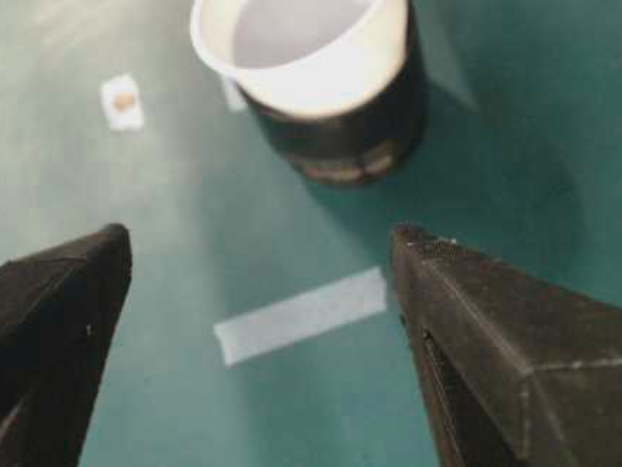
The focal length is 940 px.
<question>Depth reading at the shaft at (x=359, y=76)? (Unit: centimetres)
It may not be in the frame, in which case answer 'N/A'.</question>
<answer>N/A</answer>
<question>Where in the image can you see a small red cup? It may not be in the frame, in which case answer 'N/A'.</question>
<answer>N/A</answer>
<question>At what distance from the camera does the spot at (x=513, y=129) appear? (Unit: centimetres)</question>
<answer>38.9</answer>
